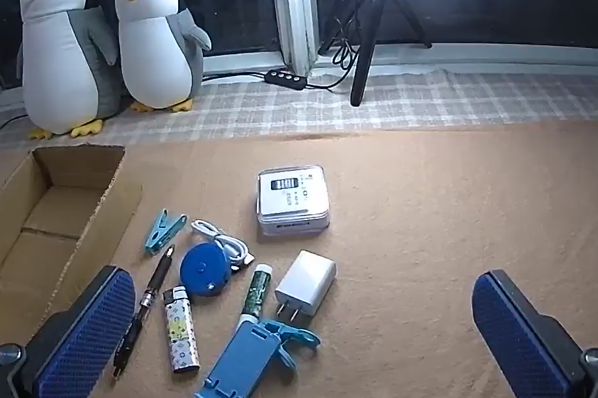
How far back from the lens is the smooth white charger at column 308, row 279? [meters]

Roughly 0.324 m

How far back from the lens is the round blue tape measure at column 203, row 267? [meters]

Roughly 0.345 m

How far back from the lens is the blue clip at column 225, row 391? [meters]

Roughly 0.267 m

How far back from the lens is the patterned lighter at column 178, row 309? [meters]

Roughly 0.323 m

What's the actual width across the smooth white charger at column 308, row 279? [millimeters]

Roughly 37 mm

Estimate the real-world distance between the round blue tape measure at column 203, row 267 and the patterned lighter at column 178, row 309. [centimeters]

Roughly 4.5 cm

